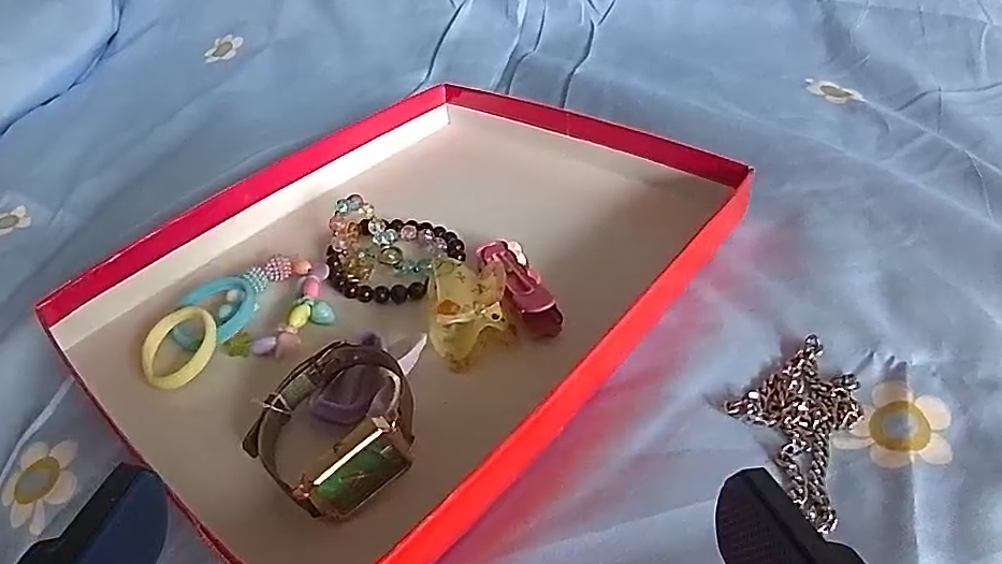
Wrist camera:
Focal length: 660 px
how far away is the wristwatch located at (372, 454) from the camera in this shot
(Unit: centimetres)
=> 19.3 centimetres
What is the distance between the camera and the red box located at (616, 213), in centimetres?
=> 32.5 centimetres
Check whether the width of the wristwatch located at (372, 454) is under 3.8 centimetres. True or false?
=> false
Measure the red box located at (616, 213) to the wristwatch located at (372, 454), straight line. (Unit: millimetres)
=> 192 millimetres
